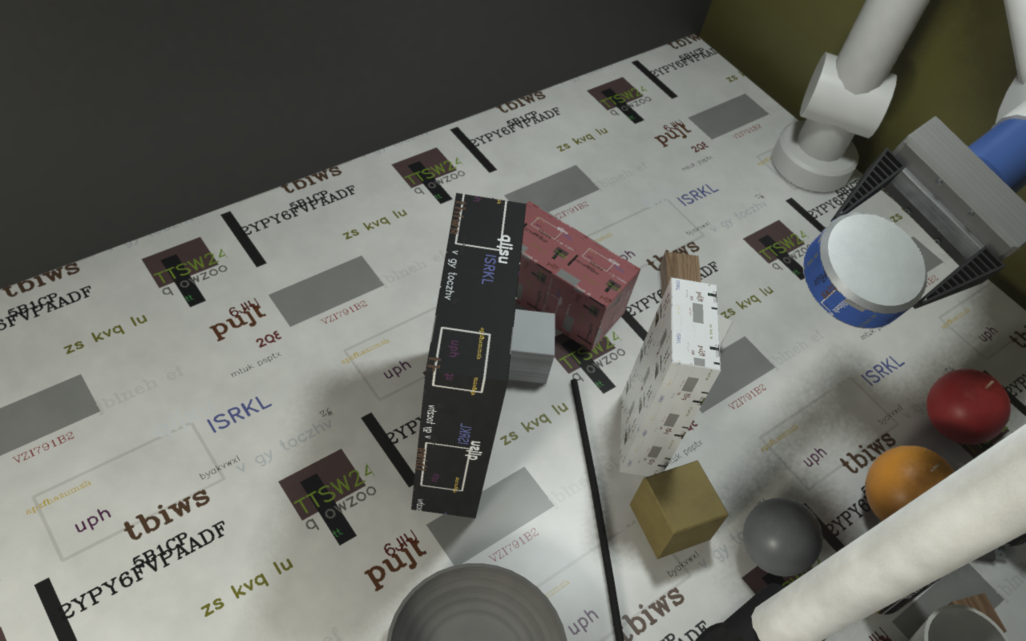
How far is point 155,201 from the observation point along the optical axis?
0.92 m

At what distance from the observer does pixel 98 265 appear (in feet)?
3.00

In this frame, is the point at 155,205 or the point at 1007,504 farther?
the point at 155,205

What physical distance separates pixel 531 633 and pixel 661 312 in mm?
285

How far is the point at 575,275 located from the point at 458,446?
256 millimetres

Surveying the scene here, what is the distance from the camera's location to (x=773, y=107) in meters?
1.22

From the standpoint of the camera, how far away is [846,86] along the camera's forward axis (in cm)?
102.5

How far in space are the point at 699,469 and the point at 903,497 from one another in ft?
0.60

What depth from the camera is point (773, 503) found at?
78.7cm

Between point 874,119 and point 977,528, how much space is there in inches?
27.70

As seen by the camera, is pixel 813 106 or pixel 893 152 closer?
pixel 893 152

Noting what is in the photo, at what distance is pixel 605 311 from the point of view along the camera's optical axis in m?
0.88

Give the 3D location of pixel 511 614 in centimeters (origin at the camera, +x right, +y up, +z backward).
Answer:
(-0.1, -24.0, -74.7)

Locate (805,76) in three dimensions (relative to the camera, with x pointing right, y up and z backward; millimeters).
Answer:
(388, 323, -1212)

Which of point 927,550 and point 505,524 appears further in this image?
point 505,524

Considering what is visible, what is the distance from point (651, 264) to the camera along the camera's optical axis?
1.01m

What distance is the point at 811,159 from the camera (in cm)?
110.7
